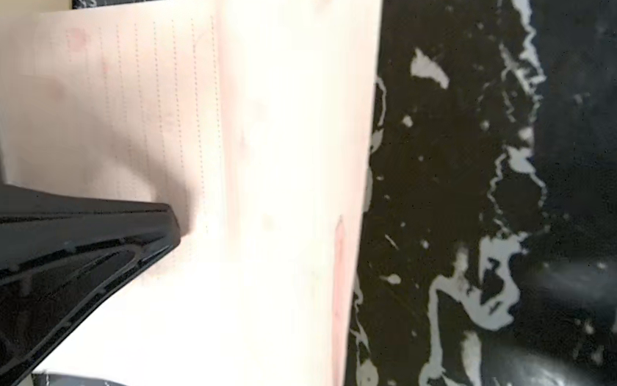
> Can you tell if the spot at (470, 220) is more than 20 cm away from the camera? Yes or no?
No
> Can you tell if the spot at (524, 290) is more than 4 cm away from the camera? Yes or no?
Yes
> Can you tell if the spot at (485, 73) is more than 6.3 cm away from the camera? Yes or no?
Yes
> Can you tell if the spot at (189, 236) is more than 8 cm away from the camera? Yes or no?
Yes
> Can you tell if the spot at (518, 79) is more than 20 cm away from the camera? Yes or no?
No
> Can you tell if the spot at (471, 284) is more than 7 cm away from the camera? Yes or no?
Yes
